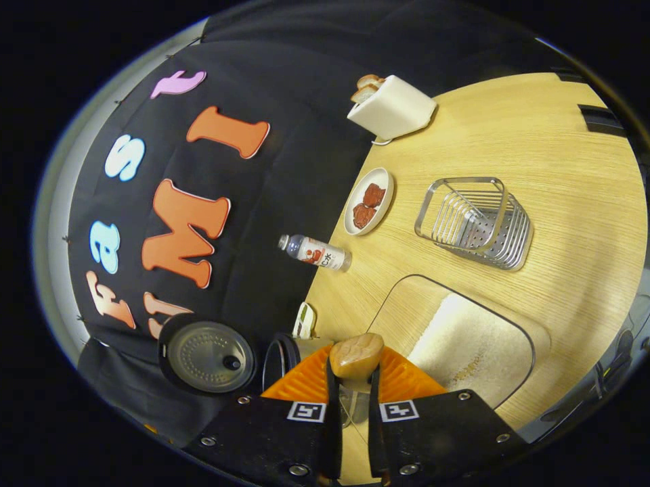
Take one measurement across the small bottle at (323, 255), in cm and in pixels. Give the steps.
Actual size: about 18.9 cm
Edges: (280, 240), (349, 265)
Size in the image = sqrt((349 - 280)^2 + (265 - 240)^2) = 73 px
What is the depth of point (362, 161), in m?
0.767
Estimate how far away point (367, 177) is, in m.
0.594
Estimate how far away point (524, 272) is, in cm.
18.3
